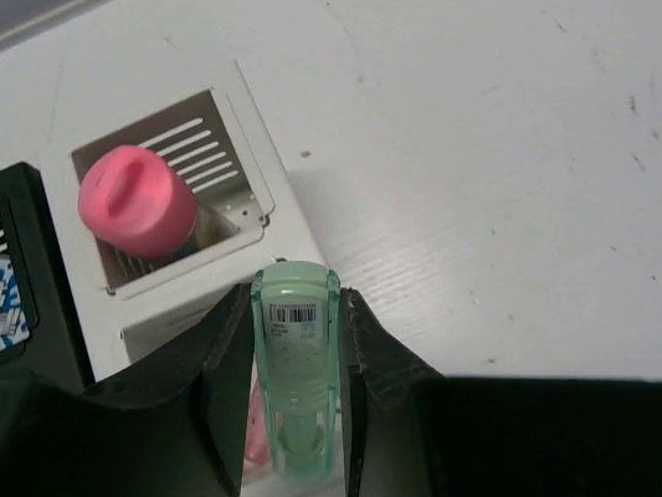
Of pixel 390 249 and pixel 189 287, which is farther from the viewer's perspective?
pixel 390 249

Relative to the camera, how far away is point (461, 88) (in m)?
0.361

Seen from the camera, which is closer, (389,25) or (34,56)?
(389,25)

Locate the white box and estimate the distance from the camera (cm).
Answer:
(255,155), 21.5 cm

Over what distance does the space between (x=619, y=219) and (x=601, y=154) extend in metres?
0.047

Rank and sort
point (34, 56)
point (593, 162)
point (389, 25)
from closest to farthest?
point (593, 162), point (389, 25), point (34, 56)

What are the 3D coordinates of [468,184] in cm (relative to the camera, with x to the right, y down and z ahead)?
(9.5, -4.4, 33.9)

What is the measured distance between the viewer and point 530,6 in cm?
37.5

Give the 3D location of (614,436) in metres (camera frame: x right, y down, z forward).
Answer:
(0.018, 0.012, 0.032)

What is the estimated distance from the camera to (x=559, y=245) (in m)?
0.322

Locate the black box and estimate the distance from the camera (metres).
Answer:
(46,240), 0.216 metres

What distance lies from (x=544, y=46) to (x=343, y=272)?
228mm

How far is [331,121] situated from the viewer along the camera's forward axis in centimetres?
36.2

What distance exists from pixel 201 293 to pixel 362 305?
95mm

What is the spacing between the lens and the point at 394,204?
340 mm

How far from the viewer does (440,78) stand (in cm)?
36.5

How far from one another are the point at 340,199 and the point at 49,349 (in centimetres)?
20.6

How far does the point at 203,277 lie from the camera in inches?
7.90

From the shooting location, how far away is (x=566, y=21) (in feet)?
1.210
